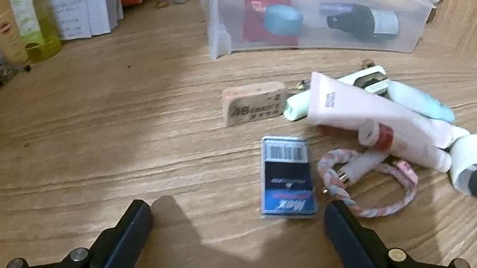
Query: With the blue card as reference, answer right or left: where is the pink tube in the image?
Result: right
Query: Using the wrist camera's axes, express the position of the eraser @ <253, 108> relative to the pink tube @ <361, 114> as left/right, up/down and forward/back distances.
Result: left by 2.5 inches / up by 0.2 inches / forward by 0.7 inches
Query: Is the blue card narrow enough for the robot's fingers, which open to 0.6 inches? Return a boolean.
Result: false
Query: For the blue card to reach the pink tube, which vertical direction in the image does it need to move?
Result: up
